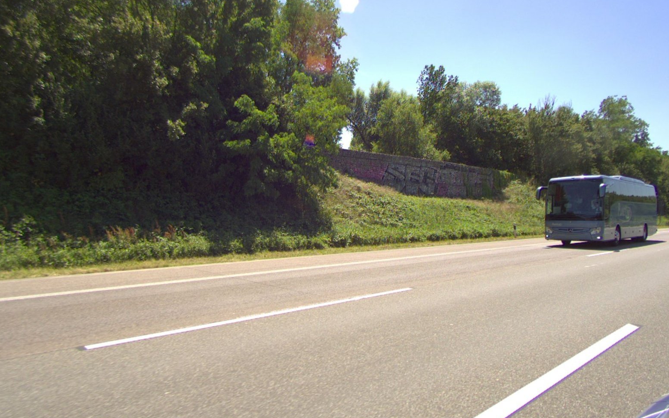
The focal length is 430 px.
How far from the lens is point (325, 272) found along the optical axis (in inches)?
429

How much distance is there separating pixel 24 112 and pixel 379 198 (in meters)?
19.9

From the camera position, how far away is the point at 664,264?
44.4 ft

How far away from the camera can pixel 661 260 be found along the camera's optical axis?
14869 millimetres

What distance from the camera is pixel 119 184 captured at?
1618 centimetres

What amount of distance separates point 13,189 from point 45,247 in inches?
134

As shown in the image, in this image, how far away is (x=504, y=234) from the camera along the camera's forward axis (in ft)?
97.5

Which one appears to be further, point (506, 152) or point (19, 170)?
point (506, 152)

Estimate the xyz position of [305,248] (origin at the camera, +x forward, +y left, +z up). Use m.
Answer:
(18.16, 1.28, -1.61)

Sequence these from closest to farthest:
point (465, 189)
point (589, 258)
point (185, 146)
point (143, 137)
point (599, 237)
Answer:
point (589, 258) < point (143, 137) < point (185, 146) < point (599, 237) < point (465, 189)

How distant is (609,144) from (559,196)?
54.2m

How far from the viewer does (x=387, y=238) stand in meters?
22.5

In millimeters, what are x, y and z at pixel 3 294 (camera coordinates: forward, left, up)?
(7429, 6161, -1525)

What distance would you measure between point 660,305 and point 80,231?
15.0 m

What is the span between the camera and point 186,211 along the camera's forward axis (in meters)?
17.5

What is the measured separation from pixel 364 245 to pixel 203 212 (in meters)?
7.56

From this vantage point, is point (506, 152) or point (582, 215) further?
point (506, 152)

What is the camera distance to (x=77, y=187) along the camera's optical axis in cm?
1511

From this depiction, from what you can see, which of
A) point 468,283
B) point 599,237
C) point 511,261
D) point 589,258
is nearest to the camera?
point 468,283

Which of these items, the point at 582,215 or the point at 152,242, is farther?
the point at 582,215

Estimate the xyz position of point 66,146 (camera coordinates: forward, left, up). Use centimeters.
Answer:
(1445, 952, 213)

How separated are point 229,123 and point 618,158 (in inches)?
3126

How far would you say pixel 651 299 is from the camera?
7863 millimetres
